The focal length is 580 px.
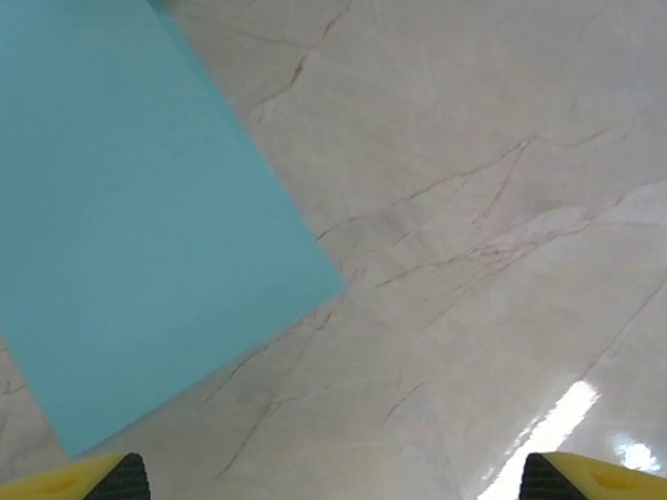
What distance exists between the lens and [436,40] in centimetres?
21.7

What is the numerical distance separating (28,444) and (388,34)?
0.18m

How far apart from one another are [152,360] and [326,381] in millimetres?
53

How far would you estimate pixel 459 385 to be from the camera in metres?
0.18

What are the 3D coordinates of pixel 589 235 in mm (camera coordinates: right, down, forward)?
(91, -5, 207)

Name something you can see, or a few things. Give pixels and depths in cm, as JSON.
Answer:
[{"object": "marble table", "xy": [574, 130], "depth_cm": 21.7}]

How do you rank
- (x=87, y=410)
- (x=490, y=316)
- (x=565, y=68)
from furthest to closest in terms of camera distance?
(x=565, y=68) > (x=490, y=316) > (x=87, y=410)

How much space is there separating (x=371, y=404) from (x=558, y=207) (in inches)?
3.85

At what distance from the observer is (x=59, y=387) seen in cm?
16.5

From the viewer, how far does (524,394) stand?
188 mm

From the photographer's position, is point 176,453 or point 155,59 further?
point 155,59

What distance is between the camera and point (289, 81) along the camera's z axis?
203 mm

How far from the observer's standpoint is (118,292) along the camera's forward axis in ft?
0.57

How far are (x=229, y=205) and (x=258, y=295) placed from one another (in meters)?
0.03

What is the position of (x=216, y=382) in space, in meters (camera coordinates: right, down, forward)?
(-0.035, 0.040, 0.173)

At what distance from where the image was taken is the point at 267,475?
16.9 cm

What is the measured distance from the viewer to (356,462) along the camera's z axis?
17.4cm

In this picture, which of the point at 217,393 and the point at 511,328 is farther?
the point at 511,328
